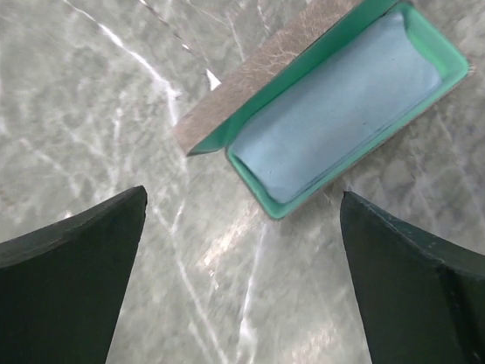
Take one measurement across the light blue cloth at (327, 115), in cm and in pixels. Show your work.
Real size ≈ 13.7 cm
Opposite edges: (253, 172), (414, 49)
Size in the image = sqrt((414 - 253)^2 + (172 - 49)^2) = 203 px
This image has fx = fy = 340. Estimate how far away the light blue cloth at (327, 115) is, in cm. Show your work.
Distance = focal length * real size / size in the image = 340 * 13.7 / 203 = 22.9 cm
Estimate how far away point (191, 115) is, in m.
0.180
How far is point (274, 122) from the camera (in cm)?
23.8
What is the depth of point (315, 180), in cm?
23.7
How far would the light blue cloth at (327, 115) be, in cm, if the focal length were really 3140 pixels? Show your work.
Distance = focal length * real size / size in the image = 3140 * 13.7 / 203 = 211.9 cm
